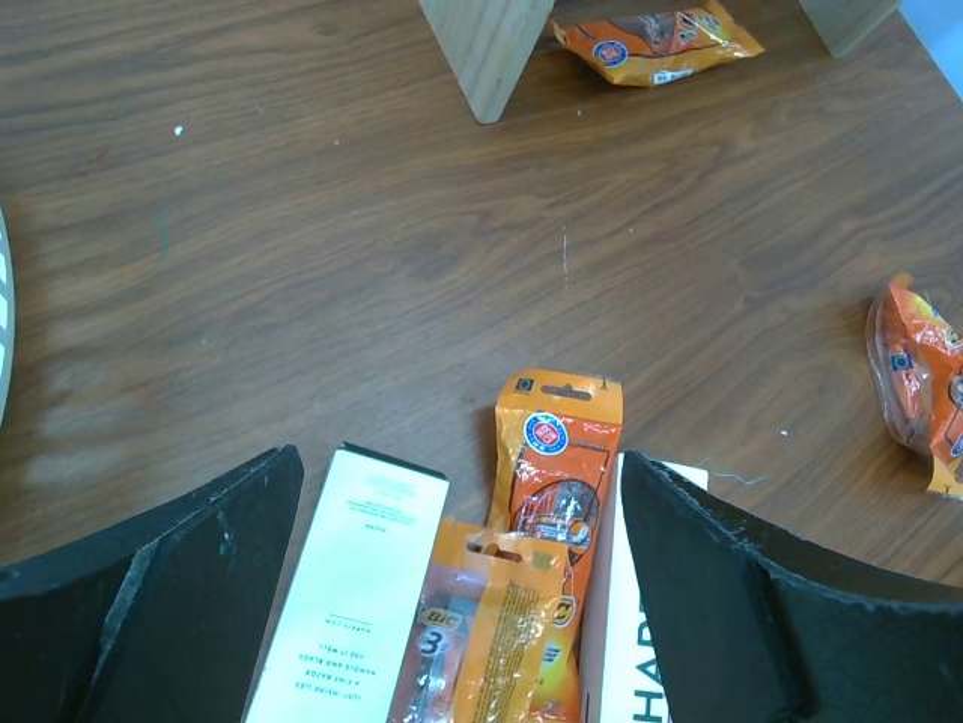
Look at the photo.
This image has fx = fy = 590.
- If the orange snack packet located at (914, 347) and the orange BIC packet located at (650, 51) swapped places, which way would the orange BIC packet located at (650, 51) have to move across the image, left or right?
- Right
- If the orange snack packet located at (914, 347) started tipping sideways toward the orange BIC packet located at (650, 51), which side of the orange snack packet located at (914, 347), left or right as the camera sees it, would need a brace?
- Left
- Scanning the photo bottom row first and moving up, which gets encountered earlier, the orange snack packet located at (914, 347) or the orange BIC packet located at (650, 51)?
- The orange snack packet
